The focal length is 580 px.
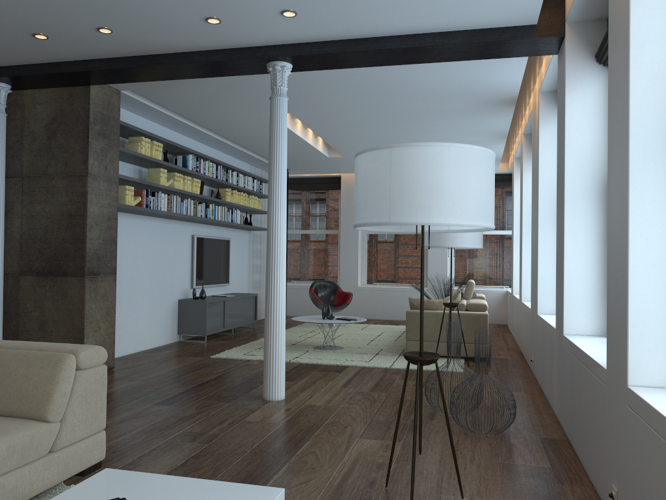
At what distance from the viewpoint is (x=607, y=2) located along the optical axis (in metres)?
3.97

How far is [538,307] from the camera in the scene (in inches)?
236

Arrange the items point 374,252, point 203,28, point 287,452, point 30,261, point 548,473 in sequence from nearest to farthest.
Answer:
point 548,473 → point 287,452 → point 203,28 → point 30,261 → point 374,252

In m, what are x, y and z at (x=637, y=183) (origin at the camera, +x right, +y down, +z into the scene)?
(1.31, -0.28, 2.48)

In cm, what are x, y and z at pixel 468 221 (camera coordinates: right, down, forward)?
(61, -13, 259)

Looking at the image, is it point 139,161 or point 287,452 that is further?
point 139,161

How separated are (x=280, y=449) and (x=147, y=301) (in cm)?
448

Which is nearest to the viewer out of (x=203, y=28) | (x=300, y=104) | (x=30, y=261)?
(x=203, y=28)

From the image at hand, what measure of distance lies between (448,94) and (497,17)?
193 centimetres

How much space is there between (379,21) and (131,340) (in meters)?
4.94

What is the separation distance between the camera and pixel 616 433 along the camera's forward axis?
2638 mm

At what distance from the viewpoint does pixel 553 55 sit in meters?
4.69

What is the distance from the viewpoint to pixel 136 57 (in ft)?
16.9

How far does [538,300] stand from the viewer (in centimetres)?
599

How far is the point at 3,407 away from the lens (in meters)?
2.89

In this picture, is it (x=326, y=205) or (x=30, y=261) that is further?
(x=326, y=205)

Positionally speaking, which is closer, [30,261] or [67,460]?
[67,460]

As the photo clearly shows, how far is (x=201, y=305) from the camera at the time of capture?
8.24m

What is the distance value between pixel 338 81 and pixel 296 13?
64.3 inches

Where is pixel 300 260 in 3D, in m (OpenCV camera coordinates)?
(-0.72, 0.23, 12.63)

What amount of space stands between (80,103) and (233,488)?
15.1 ft

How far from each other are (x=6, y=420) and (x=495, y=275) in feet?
33.1

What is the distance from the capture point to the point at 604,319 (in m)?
4.19
